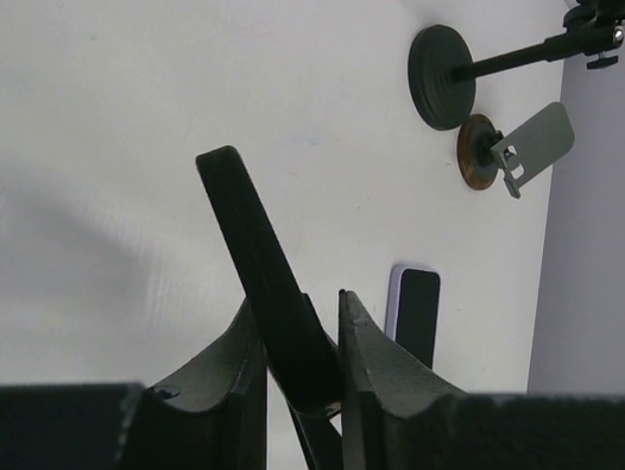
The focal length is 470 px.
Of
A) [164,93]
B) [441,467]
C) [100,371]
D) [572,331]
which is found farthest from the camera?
[572,331]

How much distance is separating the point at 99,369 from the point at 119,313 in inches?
1.42

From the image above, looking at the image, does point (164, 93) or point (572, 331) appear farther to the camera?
point (572, 331)

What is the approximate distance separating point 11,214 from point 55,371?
0.09 metres

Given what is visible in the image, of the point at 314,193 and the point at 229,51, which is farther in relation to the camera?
the point at 314,193

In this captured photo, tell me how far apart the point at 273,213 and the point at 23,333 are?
191mm

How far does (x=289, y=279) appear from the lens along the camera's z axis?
0.380 feet

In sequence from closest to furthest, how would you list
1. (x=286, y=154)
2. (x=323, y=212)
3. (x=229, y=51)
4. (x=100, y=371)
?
(x=100, y=371), (x=229, y=51), (x=286, y=154), (x=323, y=212)

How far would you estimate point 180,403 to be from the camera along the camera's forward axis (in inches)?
2.58

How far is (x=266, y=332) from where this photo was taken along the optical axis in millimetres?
108

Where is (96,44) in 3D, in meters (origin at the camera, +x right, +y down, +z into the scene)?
(-0.132, -0.116, 0.286)

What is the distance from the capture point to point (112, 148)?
0.959ft

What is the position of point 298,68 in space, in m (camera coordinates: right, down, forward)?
(-0.011, -0.138, 0.392)

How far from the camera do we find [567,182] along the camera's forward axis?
2.499 ft

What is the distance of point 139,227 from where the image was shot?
304 millimetres

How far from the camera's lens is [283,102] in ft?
1.25

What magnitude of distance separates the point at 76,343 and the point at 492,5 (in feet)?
2.01

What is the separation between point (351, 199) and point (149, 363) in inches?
8.88

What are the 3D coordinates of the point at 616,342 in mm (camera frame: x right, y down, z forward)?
(444, 156, 671)

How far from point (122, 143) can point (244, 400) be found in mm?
260

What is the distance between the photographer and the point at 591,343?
2.273 feet

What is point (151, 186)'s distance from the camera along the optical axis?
30.9 cm
